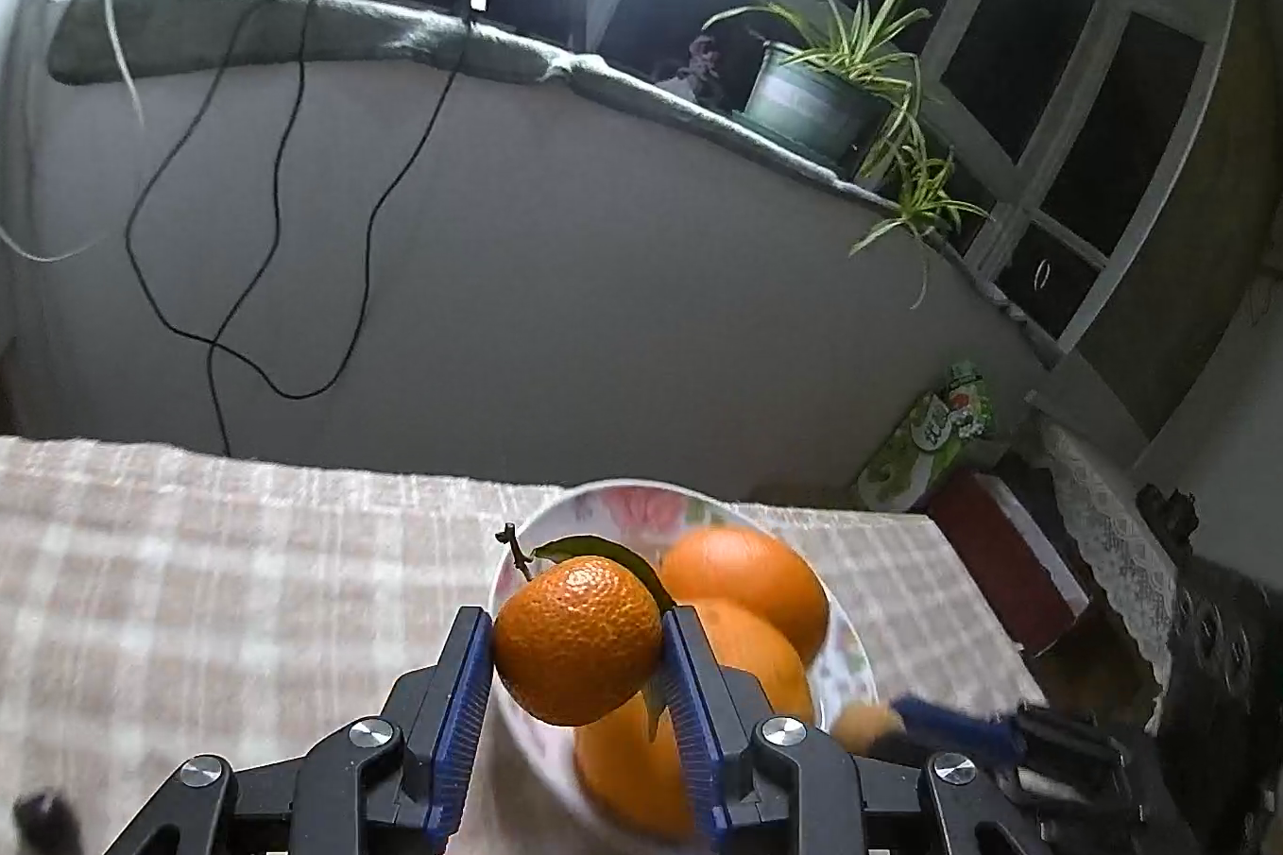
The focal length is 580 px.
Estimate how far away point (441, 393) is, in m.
0.57
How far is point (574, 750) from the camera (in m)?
0.16
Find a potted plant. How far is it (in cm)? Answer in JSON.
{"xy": [822, 94], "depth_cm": 47.9}
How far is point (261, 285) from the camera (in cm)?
41.2
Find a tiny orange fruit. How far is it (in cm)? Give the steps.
Pixel: (580, 636)
Opposite edges: (511, 693), (646, 588)
Size in the image = √((646 - 511)² + (693 - 588)²) = 171 px
Actual size ≈ 3.4 cm
Distance = focal length × actual size / size in the image = 580 × 3.4 / 171 = 11.5 cm
